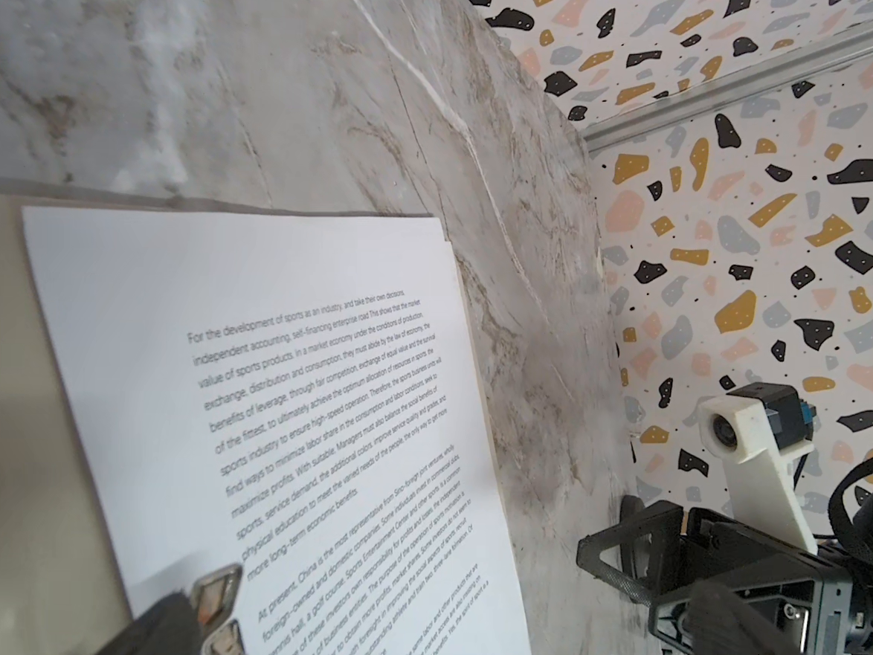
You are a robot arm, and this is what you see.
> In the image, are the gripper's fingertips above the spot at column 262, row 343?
No.
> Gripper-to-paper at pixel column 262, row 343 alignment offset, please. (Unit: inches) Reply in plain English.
Move the gripper 2.4 in to the left and 0.2 in up.
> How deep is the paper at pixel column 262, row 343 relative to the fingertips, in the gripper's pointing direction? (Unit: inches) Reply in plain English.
The paper at pixel column 262, row 343: 3.8 in.
